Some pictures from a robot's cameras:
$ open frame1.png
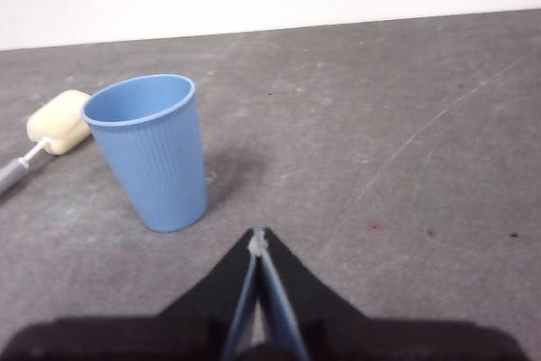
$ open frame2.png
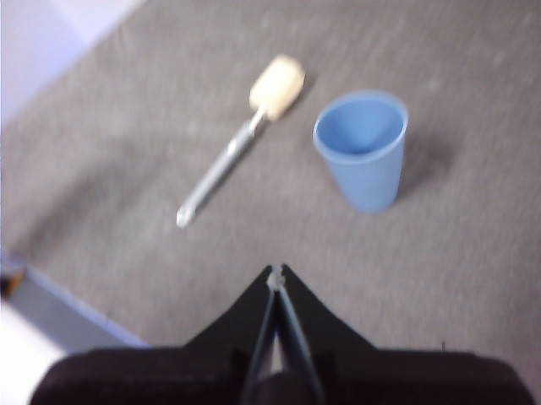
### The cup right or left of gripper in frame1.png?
left

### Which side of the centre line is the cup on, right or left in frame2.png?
right

